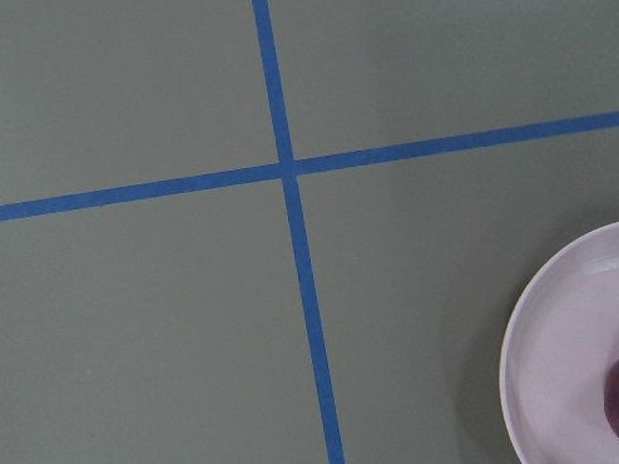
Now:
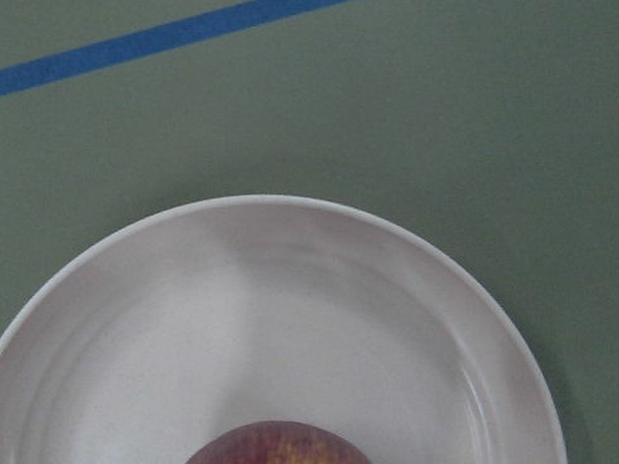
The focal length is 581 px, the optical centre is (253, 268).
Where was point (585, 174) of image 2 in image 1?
out of view
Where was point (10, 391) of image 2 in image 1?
[525, 306]
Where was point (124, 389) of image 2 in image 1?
[567, 315]
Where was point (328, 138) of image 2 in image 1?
out of view
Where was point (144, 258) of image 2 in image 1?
[599, 244]
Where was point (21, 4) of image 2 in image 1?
[521, 93]
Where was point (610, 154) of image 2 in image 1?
out of view
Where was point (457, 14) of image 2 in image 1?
out of view
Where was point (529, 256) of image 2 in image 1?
out of view
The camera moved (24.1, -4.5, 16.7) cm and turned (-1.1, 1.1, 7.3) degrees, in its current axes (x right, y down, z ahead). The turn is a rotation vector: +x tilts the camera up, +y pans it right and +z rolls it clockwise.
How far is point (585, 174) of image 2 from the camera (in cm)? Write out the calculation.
Same point in image 1: out of view, so can't triangulate
Estimated depth ≈ 22.1 cm
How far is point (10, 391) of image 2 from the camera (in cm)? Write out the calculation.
Same point in image 1: (525, 306)
Lens distortion: small
Without the rotation = (525, 306) rotated by (1.1, -1.1, -7.3) degrees = (513, 261)
Disparity in x = 513 - 10 = 503 px
Pixels from centre = 513 - 253 = 260 px
Depth = (focal length × move right - pixels from centre × move ahead) / disparity = (581 × 24.1 - 260 × 16.7) / 503 = (14002.1 - 4342) / 503 = 9660.1 / 503 = 19.2 cm
